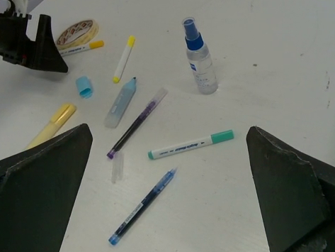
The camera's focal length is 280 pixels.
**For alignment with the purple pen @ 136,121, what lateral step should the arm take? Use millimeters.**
Something like 64mm to the left.

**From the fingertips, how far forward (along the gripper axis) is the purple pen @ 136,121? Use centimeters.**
It's 17cm.

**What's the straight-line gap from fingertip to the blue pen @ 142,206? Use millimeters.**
The gap is 233mm.

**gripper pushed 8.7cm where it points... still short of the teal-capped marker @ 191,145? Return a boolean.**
true

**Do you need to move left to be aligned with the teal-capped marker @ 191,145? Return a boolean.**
false

